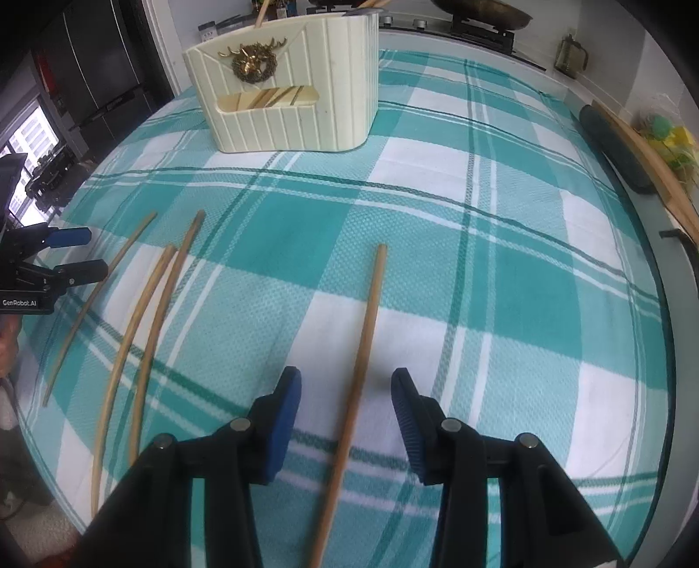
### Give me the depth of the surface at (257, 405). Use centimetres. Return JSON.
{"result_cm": 8.8}

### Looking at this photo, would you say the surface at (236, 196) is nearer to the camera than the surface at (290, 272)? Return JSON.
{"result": false}

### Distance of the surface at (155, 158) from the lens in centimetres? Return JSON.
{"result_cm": 24.8}

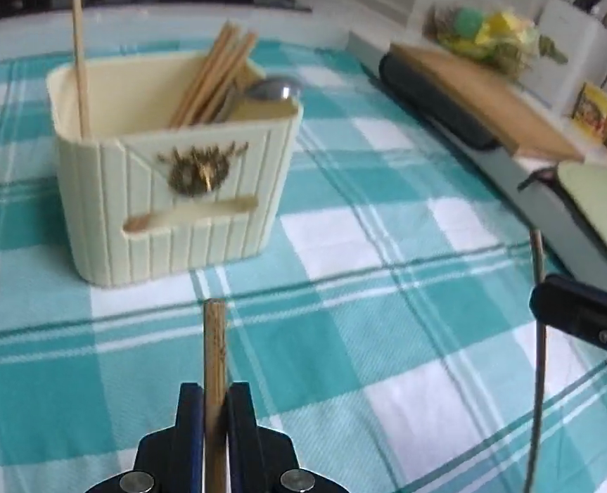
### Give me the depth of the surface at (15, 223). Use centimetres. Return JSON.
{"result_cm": 30.6}

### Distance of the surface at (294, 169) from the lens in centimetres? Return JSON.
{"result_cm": 45.5}

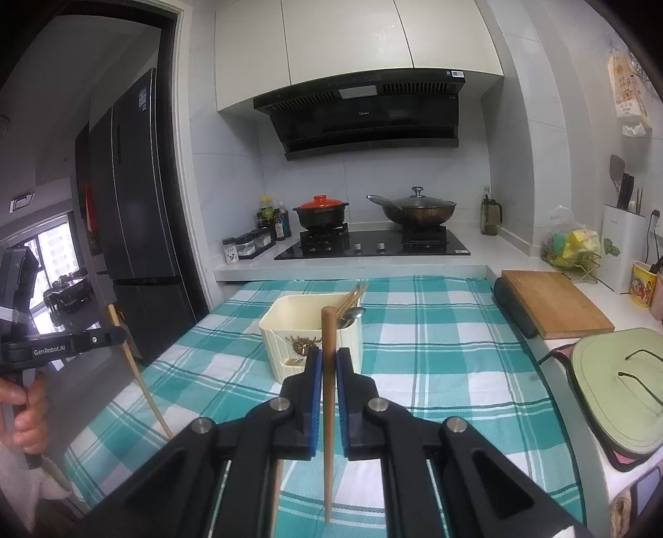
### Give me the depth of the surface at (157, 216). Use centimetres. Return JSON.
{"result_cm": 90.2}

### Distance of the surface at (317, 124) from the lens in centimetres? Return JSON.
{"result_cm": 101.9}

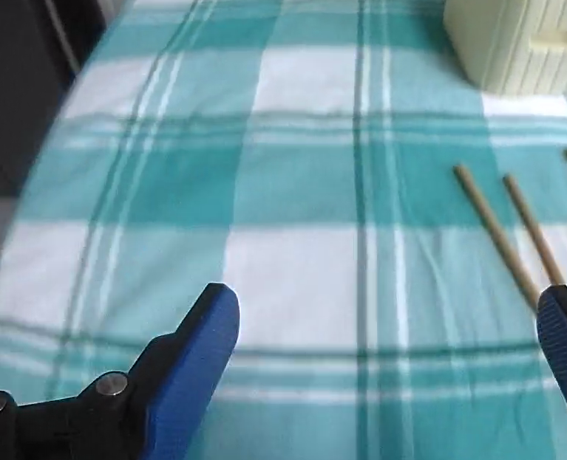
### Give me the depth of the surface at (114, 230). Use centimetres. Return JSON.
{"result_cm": 29.0}

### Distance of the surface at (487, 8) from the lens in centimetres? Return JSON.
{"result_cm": 26.7}

